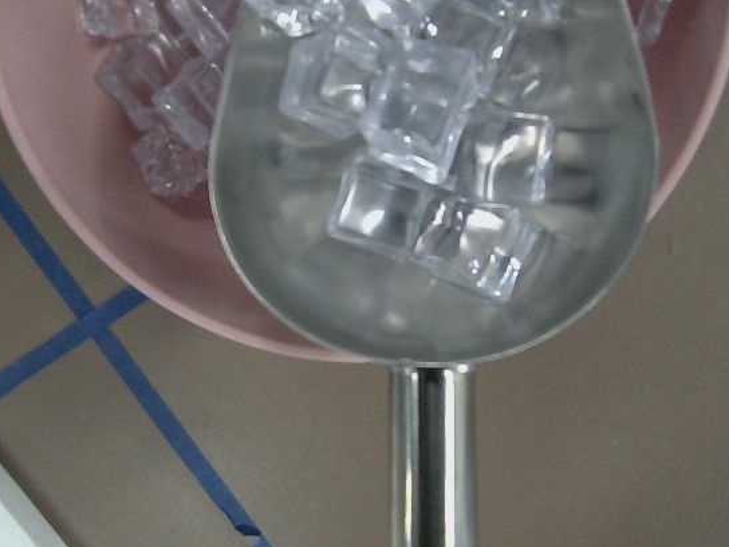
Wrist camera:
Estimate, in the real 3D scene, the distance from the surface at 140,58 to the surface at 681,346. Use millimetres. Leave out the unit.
243
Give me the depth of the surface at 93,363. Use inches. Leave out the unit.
11.1
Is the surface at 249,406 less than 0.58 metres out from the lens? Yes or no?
yes
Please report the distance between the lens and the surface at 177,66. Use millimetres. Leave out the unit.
201
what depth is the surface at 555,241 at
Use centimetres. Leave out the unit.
12.5
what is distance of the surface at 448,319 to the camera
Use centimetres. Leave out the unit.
12.2
